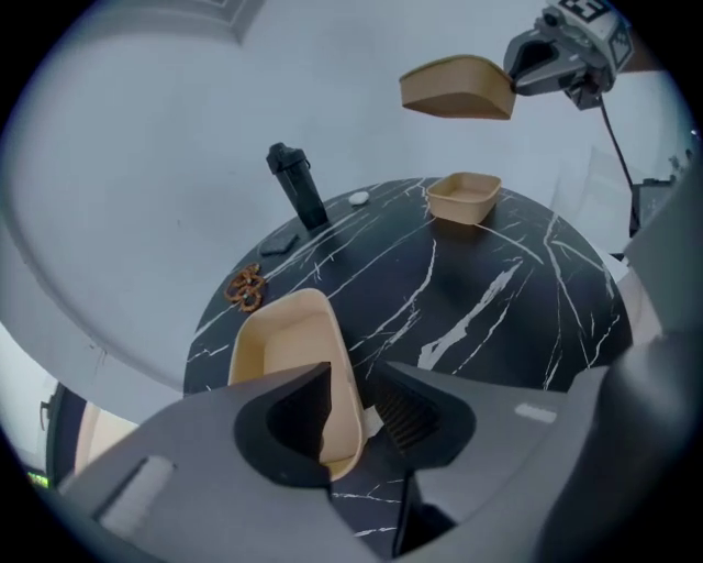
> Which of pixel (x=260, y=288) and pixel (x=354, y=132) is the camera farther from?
Pixel (x=354, y=132).
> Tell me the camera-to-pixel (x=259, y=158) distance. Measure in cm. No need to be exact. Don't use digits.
Fifty centimetres.
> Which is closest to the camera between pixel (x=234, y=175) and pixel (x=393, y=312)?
Pixel (x=393, y=312).
